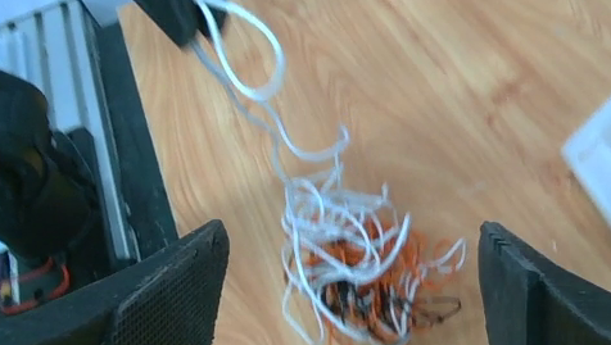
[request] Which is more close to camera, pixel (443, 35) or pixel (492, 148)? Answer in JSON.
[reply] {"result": "pixel (492, 148)"}
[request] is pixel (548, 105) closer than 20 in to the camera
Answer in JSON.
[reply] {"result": true}
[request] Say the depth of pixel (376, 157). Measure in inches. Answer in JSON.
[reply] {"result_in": 16.9}
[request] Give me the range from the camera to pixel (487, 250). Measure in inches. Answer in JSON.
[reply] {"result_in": 5.4}
